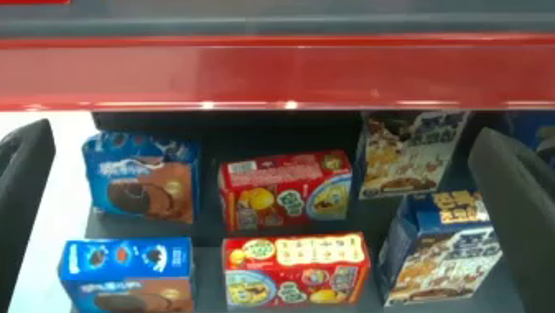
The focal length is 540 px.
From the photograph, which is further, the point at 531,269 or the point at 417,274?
the point at 417,274

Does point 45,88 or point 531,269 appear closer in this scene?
point 531,269

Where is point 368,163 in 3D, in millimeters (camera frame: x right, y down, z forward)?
(104, 9, 646)

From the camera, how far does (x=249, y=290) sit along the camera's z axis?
56.7cm

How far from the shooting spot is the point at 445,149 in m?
0.647

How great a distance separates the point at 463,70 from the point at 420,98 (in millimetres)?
25

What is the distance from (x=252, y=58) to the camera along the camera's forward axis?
0.283 metres

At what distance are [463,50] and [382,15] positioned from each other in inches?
1.80

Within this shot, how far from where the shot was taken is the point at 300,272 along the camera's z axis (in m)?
0.552

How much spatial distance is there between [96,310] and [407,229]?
335 mm

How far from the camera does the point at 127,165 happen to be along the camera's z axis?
0.612 m

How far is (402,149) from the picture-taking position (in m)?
0.634

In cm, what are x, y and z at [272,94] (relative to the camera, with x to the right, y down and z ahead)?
(-0.3, -3.3, 29.4)

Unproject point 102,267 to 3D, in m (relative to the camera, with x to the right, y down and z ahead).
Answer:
(-0.175, 0.111, 0.522)

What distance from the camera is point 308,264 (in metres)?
0.544

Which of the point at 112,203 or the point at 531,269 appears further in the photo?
the point at 112,203

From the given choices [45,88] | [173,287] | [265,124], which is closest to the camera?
[45,88]

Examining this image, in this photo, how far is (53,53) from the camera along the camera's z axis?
272mm

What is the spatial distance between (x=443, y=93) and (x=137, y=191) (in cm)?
42.3

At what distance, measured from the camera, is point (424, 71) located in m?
0.297

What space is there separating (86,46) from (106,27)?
0.050 ft

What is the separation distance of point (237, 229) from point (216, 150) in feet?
0.324

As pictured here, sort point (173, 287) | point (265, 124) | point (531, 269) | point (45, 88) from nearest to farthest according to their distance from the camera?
point (531, 269), point (45, 88), point (173, 287), point (265, 124)
